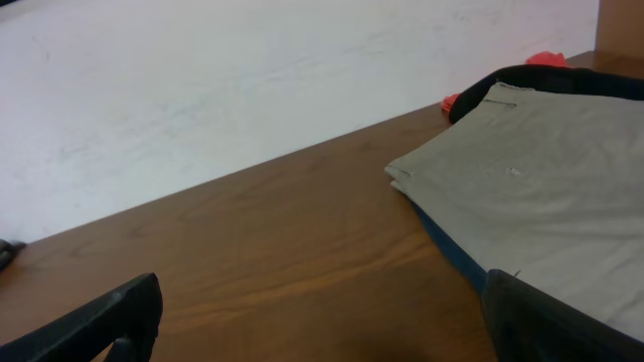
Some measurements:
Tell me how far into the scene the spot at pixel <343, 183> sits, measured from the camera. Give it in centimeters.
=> 46.5cm
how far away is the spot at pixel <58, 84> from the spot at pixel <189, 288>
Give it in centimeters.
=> 40.5cm
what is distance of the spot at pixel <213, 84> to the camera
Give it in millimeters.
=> 535mm
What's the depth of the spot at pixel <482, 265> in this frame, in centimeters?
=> 27.3cm
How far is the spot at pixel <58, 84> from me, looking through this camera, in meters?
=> 0.514m
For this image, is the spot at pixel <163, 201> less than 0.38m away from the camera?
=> No
